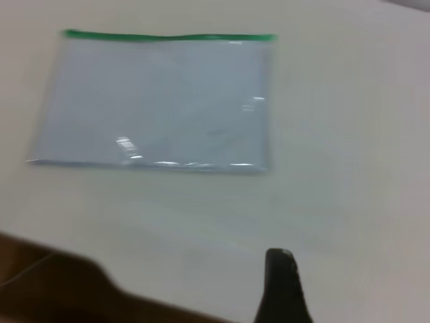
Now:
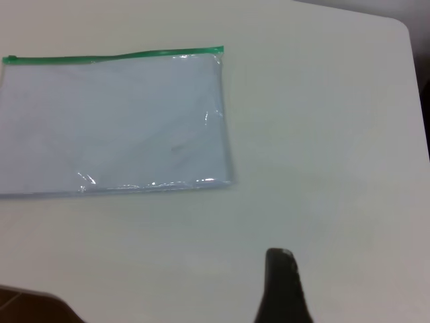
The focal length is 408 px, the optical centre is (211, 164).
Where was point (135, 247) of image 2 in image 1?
[169, 221]
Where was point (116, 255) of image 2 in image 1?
[152, 225]
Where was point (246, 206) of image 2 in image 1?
[279, 195]
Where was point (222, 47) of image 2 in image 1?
[272, 36]
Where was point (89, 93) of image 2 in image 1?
[140, 71]
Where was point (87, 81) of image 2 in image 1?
[140, 59]
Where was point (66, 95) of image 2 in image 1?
[119, 70]
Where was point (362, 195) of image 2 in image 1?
[396, 197]
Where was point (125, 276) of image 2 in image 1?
[158, 246]
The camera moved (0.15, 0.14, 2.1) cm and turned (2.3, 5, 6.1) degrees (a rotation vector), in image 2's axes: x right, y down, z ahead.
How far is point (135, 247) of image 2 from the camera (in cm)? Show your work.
In image 1: (169, 221)
Lens distortion: small
Without the rotation = (169, 221) rotated by (-2.3, -5, -6.1) degrees = (140, 245)
Shift in x = 140 - 135 = 5 px, too small to triangulate
Estimated depth ~ 47.2 cm
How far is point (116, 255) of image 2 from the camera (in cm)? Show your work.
In image 1: (152, 225)
Lens distortion: small
Without the rotation = (152, 225) rotated by (-2.3, -5, -6.1) degrees = (123, 251)
Shift in x = 123 - 116 = 7 px, too small to triangulate
Estimated depth ~ 46.6 cm
